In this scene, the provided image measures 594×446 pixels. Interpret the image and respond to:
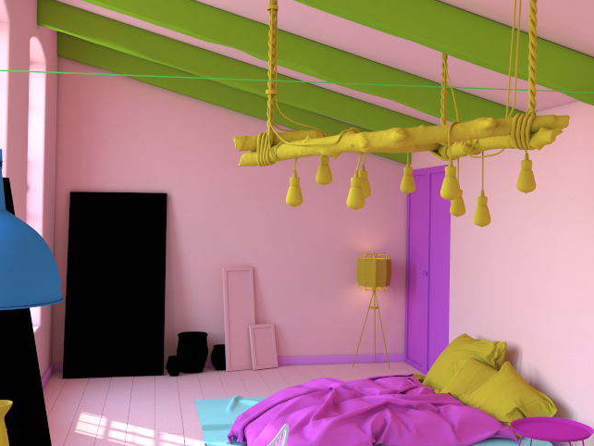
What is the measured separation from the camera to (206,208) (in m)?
10.6

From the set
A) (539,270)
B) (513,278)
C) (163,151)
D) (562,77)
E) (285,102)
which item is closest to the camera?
(562,77)

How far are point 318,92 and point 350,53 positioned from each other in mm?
1830

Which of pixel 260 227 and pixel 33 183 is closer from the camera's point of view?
pixel 33 183

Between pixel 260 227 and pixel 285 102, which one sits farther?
pixel 260 227

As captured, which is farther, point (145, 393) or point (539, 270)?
point (145, 393)

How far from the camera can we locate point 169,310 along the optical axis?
10.5 m

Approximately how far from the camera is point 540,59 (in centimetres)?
522

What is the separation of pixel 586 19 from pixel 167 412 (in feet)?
18.3

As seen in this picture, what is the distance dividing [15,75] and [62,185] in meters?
3.19

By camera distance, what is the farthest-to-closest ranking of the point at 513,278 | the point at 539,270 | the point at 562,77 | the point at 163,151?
1. the point at 163,151
2. the point at 513,278
3. the point at 539,270
4. the point at 562,77

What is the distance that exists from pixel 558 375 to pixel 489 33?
3.11 metres

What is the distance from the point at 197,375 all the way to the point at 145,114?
329 cm

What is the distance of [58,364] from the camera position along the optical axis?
10273 mm

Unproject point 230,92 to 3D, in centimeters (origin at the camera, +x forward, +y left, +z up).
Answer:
(1044, 83, 166)

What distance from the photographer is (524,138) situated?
161 inches

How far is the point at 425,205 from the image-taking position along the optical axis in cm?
1023

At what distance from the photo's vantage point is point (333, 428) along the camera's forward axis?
6260 millimetres

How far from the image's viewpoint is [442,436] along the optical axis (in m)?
6.41

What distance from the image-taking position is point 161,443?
717 centimetres

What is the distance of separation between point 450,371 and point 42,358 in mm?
4584

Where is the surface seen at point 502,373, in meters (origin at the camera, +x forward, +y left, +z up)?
(7.04, -1.79, -1.31)

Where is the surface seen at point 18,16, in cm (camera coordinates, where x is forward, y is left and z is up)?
(732, 242, 181)
